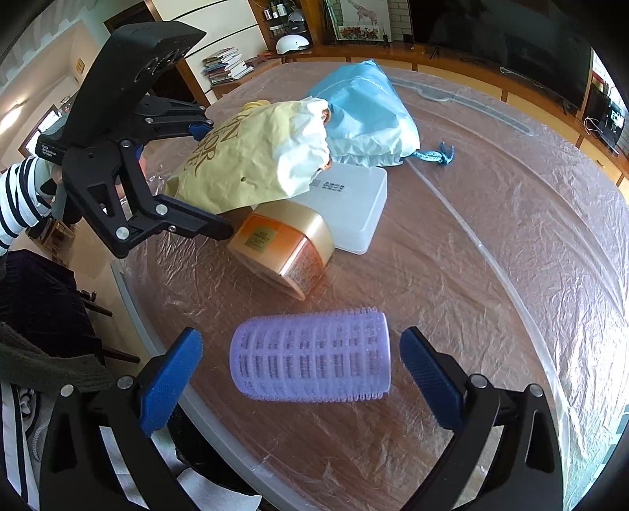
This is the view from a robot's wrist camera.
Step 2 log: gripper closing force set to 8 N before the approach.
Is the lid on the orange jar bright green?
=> No, the jar's lid is gold.
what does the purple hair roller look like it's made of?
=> Plastic
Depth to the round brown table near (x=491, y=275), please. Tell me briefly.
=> 11.4cm.
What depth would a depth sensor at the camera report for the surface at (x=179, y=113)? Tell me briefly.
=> It's 15.9cm away.
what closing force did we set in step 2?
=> The closing force was set to 8 N.
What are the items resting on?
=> A round brown table with a clear plastic cover
